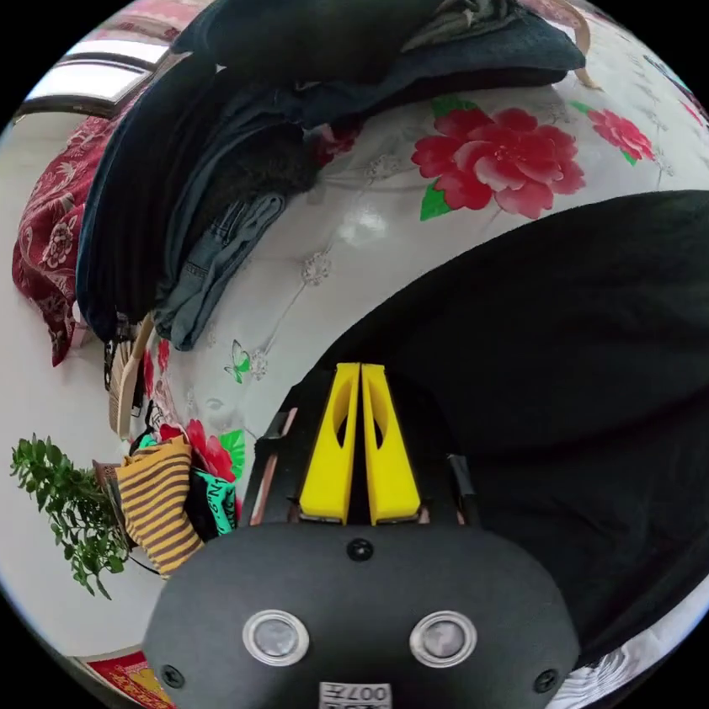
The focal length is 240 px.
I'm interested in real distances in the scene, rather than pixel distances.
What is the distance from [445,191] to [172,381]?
567 mm

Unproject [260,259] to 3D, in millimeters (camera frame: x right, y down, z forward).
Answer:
(-123, -125, 285)

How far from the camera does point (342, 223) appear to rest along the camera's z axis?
22.7 cm

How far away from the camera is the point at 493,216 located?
6.21 inches

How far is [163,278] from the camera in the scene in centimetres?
28.5

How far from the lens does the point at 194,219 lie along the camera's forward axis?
0.24m

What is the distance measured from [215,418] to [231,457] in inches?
2.65

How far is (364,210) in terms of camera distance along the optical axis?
8.48 inches

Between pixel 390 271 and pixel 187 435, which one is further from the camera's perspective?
pixel 187 435

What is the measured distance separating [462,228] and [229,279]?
31.1 centimetres

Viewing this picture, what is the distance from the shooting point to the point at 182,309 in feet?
1.09

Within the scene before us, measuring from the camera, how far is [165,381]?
442mm

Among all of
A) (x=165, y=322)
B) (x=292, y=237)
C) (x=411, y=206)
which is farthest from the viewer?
(x=165, y=322)

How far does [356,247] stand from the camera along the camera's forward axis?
0.715ft

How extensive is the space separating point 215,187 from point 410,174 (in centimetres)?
22.9

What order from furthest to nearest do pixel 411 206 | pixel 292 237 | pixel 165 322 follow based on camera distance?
pixel 165 322, pixel 292 237, pixel 411 206

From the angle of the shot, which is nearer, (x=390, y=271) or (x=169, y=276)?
(x=390, y=271)

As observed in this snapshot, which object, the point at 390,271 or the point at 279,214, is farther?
the point at 279,214

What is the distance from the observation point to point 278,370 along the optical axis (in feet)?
0.85

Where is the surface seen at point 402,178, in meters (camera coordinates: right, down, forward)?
(0.045, -0.175, 0.197)

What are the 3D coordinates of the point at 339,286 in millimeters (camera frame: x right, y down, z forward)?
(-14, -66, 225)

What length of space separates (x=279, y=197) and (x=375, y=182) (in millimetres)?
124

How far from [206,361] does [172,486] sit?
0.20m
